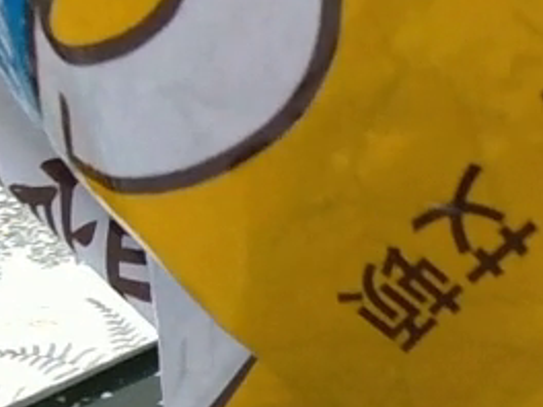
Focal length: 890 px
* **range to point <469, 311>:** 62 millimeters
* **point <319, 323> observed depth:** 76 millimeters
* **depth reading for point <126, 144>:** 87 millimeters
* **depth to point <186, 103>:** 81 millimeters
* **lens-to-point <194, 136> distance:** 81 millimeters
* **deeper object, point <276, 13> vs point <11, 264>:** point <11, 264>
* **est. distance point <469, 311> to point <186, 103>:** 32 millimeters
